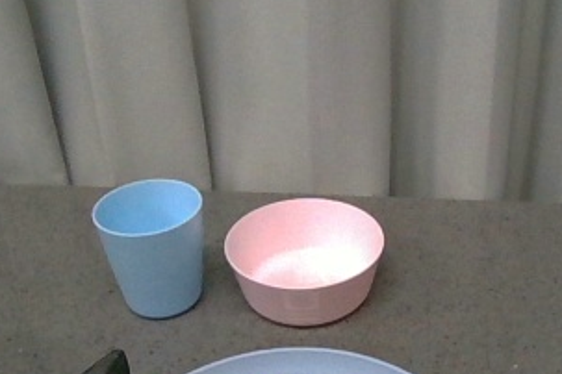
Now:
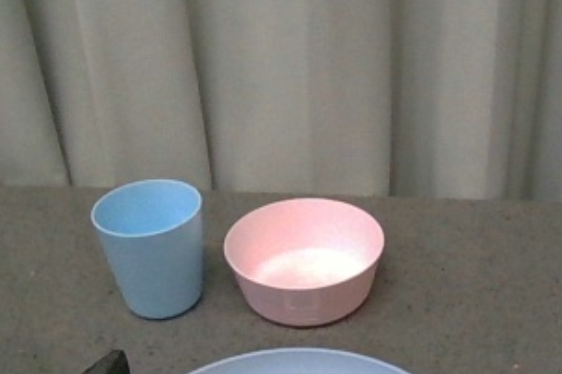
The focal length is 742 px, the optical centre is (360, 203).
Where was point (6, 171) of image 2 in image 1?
[6, 170]
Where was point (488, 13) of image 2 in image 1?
[488, 15]
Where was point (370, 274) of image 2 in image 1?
[369, 274]
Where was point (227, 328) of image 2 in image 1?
[227, 328]
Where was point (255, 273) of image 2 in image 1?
[255, 272]
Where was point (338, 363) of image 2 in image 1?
[338, 363]
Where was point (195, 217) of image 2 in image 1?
[196, 217]
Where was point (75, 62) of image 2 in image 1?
[75, 61]
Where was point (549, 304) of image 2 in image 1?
[549, 304]
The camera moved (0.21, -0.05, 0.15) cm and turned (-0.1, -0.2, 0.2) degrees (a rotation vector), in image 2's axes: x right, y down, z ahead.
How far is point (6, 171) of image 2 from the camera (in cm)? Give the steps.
Match in image 1: (6, 170)
Lens distortion: small
Corrected for the turn = (6, 170) rotated by (0.1, 0.2, -0.2) degrees = (9, 170)
Shift in x = 9 - 6 = 3 px, too small to triangulate
Depth ~ 71.9 cm
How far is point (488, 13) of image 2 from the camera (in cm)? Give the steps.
Match in image 1: (488, 15)
Lens distortion: small
Corrected for the turn = (488, 15) rotated by (0.1, 0.2, -0.2) degrees = (490, 13)
Shift in x = 490 - 488 = 2 px, too small to triangulate
Depth ~ 61.5 cm
